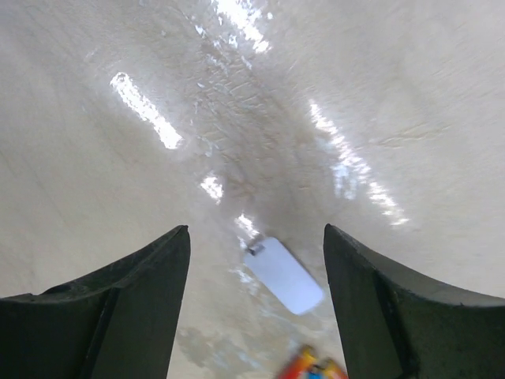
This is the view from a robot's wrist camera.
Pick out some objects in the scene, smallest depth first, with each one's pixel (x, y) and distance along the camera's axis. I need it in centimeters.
- white rectangular eraser: [269, 260]; 20.9 cm
- red and yellow object: [305, 358]; 21.8 cm

